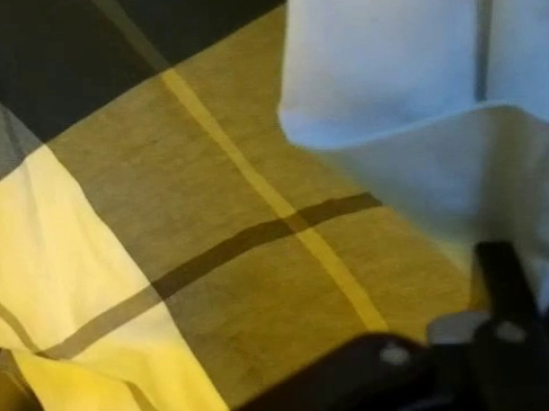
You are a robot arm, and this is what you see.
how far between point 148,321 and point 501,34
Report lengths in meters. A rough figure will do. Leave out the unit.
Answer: 0.24
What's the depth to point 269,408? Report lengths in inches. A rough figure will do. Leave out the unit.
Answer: 4
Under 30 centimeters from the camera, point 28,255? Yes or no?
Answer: no
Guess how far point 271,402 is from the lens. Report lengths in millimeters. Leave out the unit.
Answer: 109
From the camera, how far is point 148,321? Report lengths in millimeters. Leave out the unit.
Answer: 372
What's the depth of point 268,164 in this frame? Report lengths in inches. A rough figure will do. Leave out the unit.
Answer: 13
